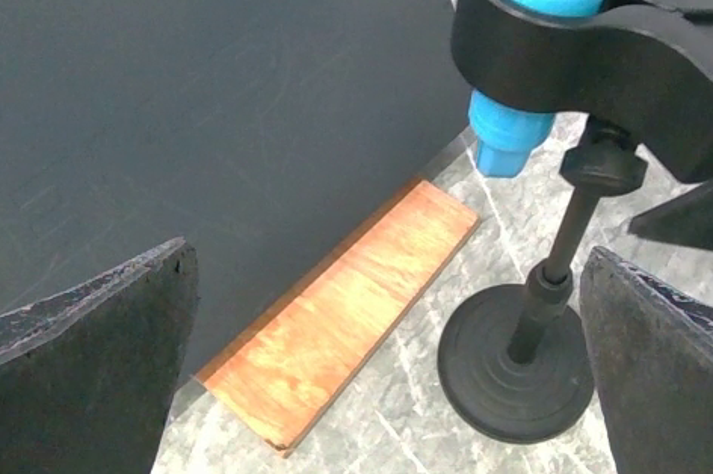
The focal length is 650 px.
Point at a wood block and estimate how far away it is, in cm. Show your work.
Location: (286, 367)
Edges: (241, 417), (443, 193)
Span in the image = √((443 − 241)² + (417 − 193)²) = 302 px
Actual span ≈ 21.7 cm
Depth = focal length × actual span ÷ span in the image = 650 × 21.7 ÷ 302 = 46.7 cm
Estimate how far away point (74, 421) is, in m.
0.093
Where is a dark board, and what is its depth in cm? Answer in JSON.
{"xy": [117, 62], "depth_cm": 33.7}
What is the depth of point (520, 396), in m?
0.433
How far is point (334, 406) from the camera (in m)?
0.442
